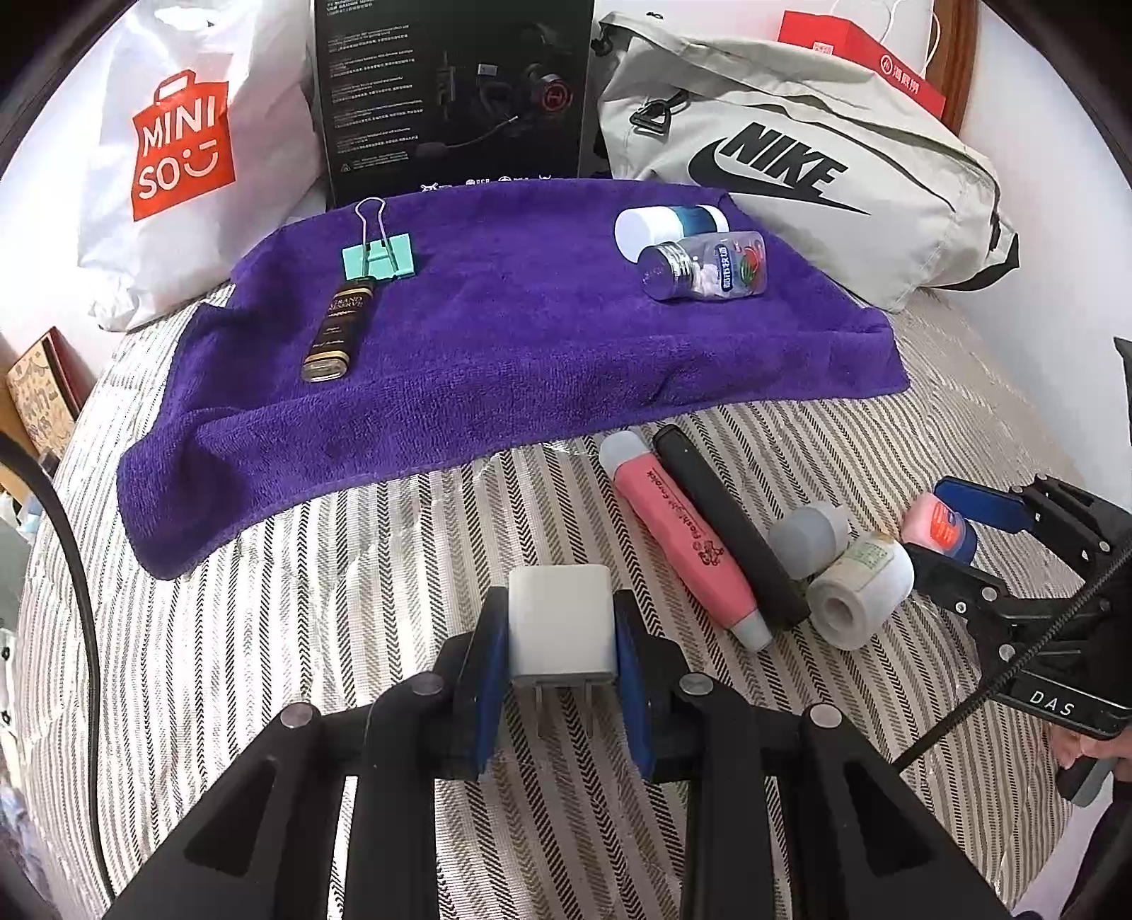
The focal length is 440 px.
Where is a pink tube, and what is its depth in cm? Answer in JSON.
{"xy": [705, 567], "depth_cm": 12.5}
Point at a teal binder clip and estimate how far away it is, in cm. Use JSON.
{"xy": [387, 257], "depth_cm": 21.3}
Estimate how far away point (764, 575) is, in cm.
12.1
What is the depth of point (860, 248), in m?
0.236
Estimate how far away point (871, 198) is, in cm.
20.3
